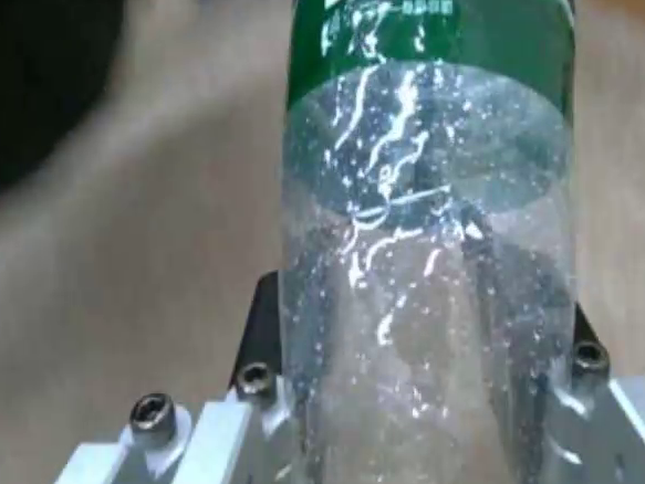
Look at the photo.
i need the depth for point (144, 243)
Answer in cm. 45.5
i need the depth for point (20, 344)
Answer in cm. 41.6
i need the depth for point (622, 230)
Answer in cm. 36.8
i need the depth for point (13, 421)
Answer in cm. 37.7
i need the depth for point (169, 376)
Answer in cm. 37.4
